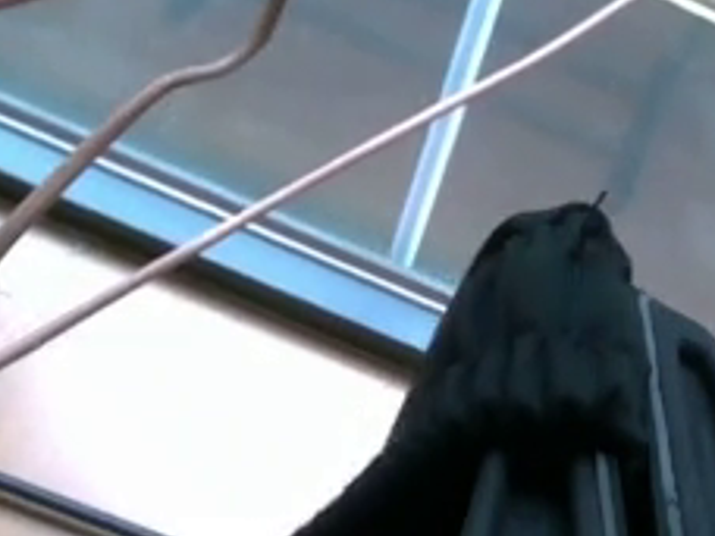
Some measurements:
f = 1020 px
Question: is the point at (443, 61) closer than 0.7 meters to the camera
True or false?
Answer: false

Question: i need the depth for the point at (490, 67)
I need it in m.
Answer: roughly 1.11 meters

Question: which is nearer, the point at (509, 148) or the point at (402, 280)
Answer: the point at (509, 148)

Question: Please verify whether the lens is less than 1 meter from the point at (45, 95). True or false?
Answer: false

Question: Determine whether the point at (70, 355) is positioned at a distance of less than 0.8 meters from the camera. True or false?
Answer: false

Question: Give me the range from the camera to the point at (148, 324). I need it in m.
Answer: roughly 1.41 meters

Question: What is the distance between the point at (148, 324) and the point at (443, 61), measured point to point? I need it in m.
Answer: roughly 0.55 meters

